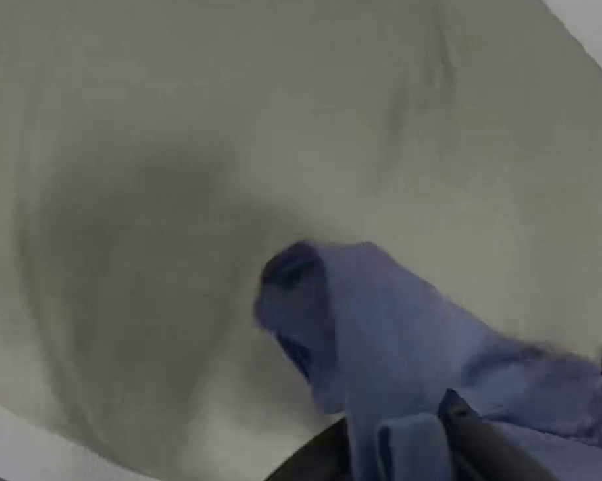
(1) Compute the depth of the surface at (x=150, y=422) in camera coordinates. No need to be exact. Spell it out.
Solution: seventeen centimetres
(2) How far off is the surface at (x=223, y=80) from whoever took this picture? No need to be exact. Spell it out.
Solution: twenty-five centimetres
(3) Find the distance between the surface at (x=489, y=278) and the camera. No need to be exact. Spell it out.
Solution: twenty-nine centimetres
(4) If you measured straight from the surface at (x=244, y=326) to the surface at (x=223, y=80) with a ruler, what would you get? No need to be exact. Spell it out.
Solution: sixteen centimetres
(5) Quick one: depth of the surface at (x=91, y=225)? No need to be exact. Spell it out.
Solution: twenty centimetres
